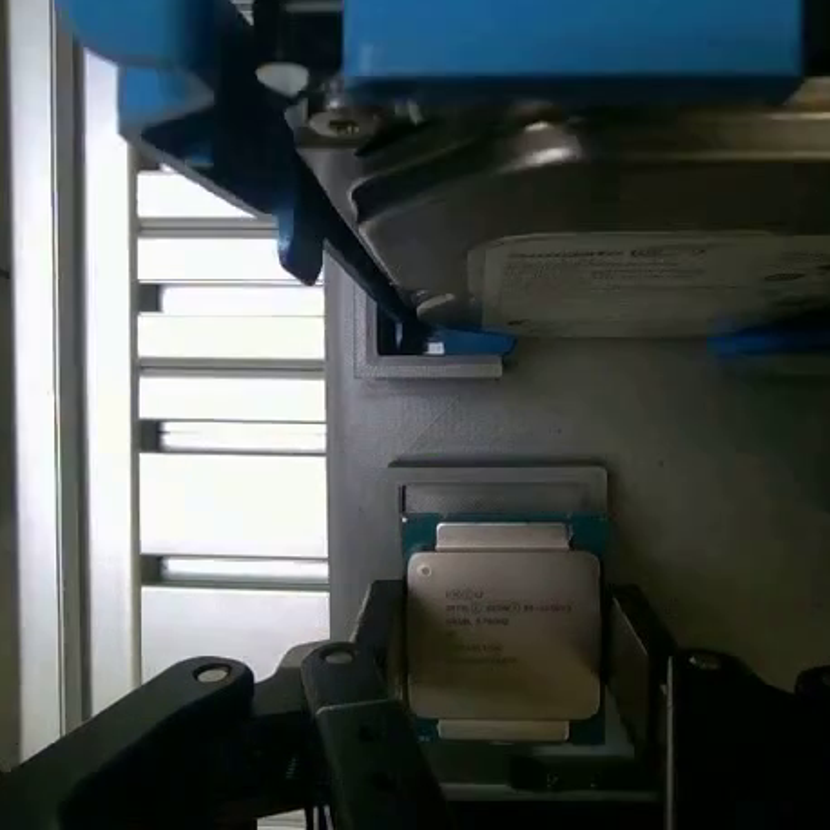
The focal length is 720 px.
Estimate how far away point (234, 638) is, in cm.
21.0
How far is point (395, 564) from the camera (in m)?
0.197
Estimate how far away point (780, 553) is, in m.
0.193
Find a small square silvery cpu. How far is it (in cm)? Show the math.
Position in the image: (504, 608)
Edges: (503, 522), (503, 740)
Apparent size = 740 - 522 = 218 px
Actual size ≈ 4.3 cm
Depth = focal length * actual size / apparent size = 720 * 4.3 / 218 = 14.2 cm
